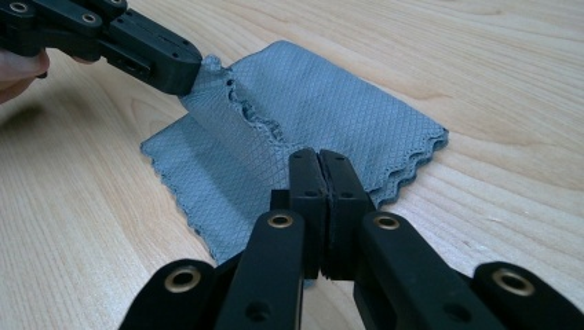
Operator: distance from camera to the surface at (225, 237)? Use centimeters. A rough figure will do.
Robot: Estimated at 13 centimeters.
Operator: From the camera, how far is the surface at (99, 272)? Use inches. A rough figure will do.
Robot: That's 5 inches.
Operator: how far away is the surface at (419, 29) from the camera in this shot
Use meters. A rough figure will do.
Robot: About 0.21 meters from the camera.
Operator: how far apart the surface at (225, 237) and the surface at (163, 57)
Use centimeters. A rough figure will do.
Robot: About 9 centimeters.
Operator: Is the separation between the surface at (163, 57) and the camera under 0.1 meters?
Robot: no
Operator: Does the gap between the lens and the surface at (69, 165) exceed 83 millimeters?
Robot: yes
